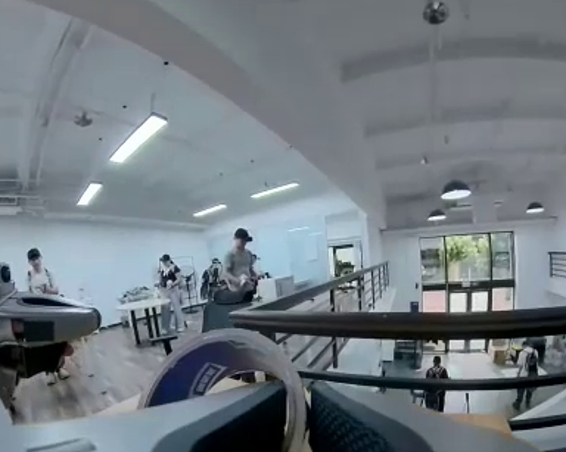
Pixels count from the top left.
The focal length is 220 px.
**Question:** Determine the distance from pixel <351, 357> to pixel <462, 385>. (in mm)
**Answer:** ~2006 millimeters

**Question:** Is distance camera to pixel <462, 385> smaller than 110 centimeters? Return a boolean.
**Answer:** True

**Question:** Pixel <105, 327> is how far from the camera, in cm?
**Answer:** ~466.2 centimeters

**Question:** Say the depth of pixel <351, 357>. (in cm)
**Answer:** ~216.3 centimeters

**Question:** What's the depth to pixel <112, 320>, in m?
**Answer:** ~4.826 meters

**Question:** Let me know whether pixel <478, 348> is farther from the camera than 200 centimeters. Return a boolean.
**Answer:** True

